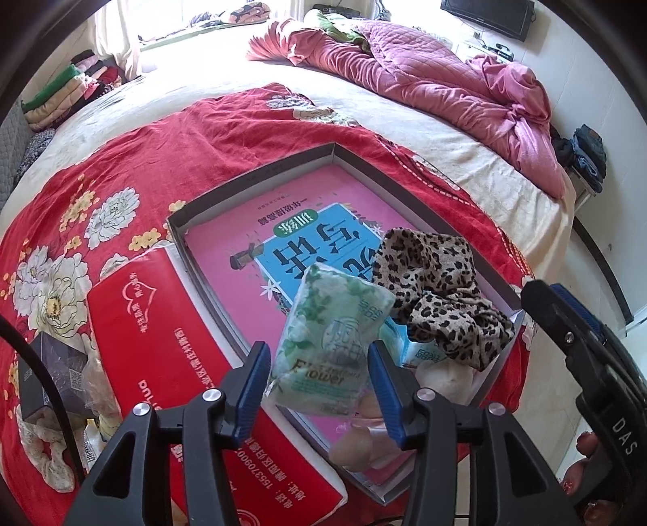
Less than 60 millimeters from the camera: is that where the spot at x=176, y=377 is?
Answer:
No
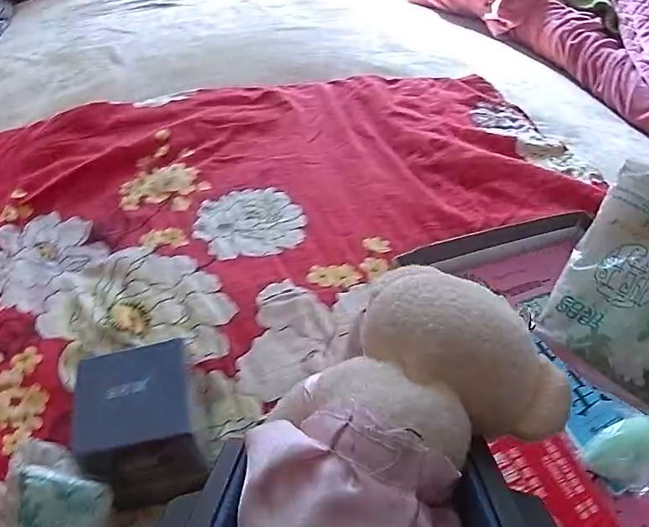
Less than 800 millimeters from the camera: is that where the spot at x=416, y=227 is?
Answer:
Yes
